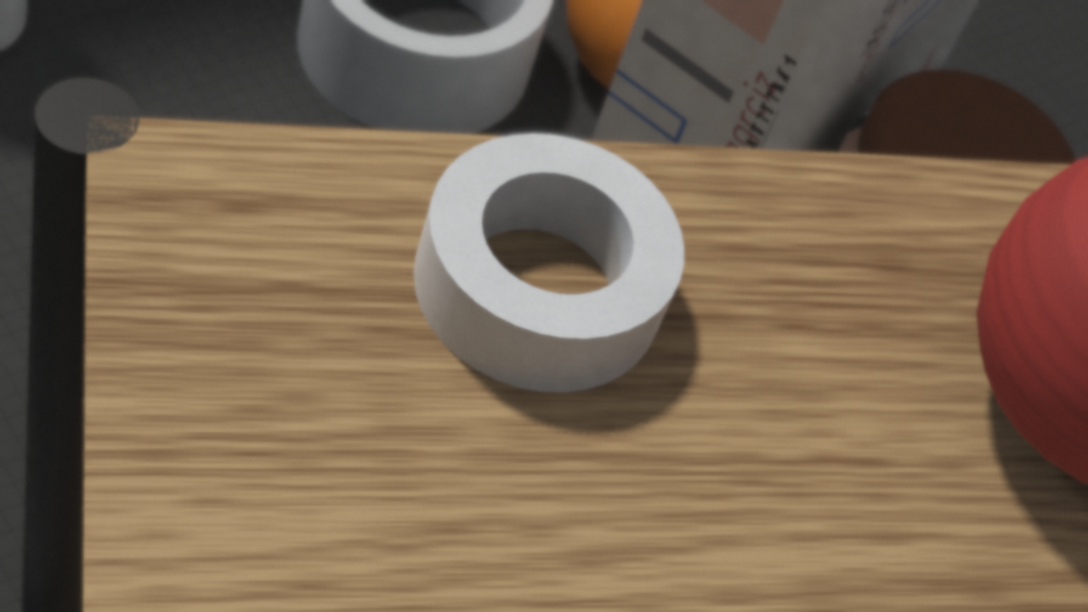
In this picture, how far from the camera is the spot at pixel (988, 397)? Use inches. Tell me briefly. It's 16.6in away.
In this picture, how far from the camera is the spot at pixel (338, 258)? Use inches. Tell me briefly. It's 16.0in away.
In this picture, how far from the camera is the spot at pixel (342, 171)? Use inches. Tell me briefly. It's 16.5in away.
